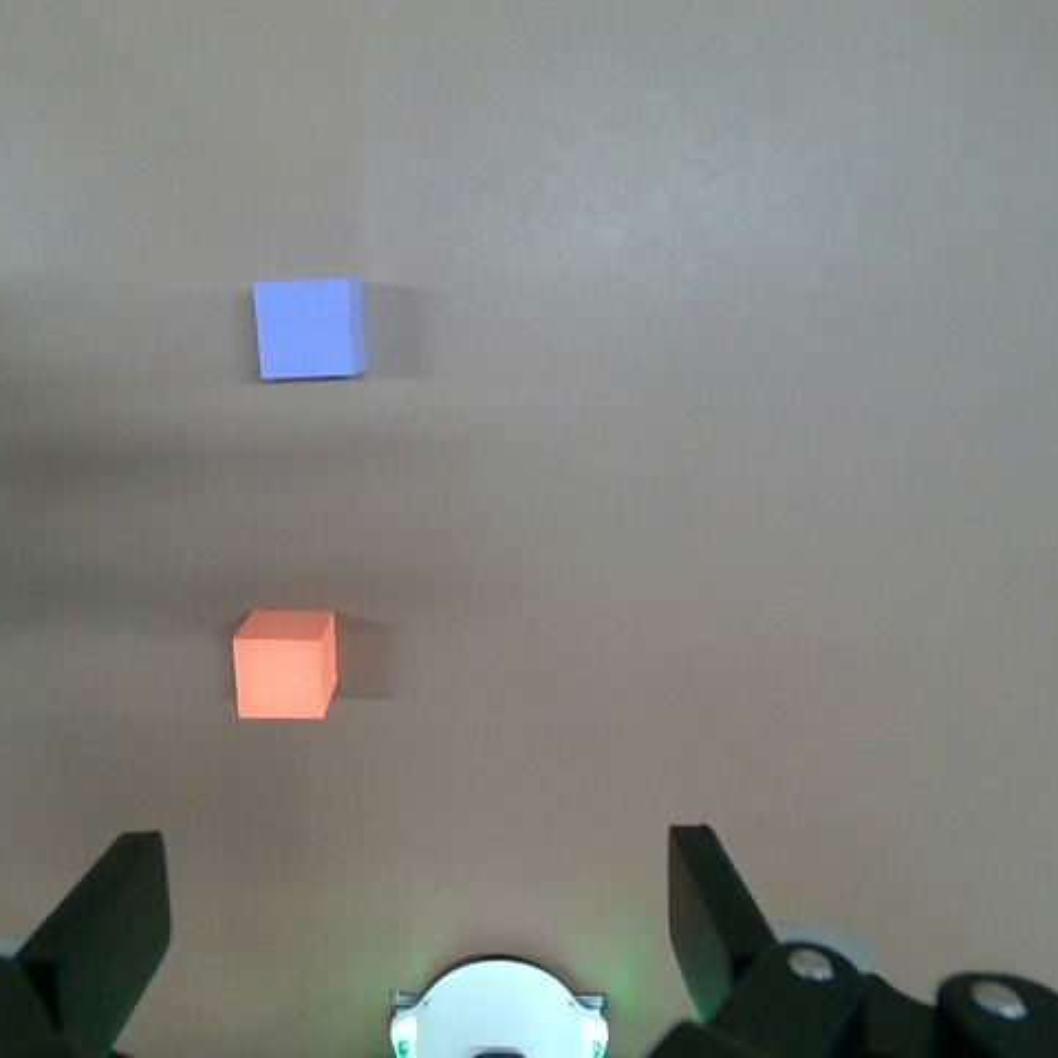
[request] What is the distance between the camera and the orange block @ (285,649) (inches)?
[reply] Approximately 23.4 in.
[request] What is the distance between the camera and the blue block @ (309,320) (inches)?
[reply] Approximately 21.1 in.
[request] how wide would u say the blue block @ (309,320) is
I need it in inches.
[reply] roughly 2.6 in
